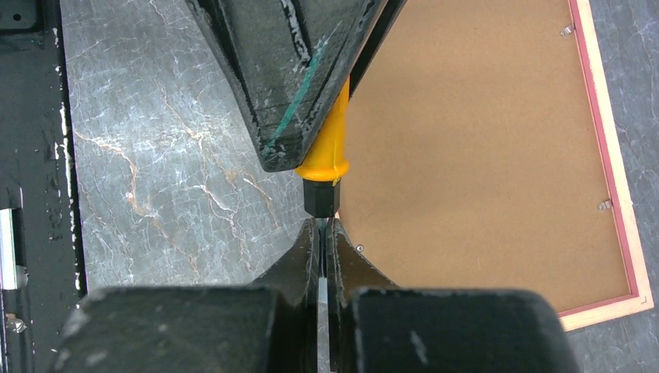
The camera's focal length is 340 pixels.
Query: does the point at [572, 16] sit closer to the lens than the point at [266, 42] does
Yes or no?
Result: no
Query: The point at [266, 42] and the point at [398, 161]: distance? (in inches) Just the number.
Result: 10.4
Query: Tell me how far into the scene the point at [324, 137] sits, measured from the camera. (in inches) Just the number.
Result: 4.2
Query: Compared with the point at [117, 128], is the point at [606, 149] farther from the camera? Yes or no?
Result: yes
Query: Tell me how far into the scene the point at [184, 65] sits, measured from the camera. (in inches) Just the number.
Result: 12.6
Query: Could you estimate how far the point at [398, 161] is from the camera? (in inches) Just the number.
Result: 13.3
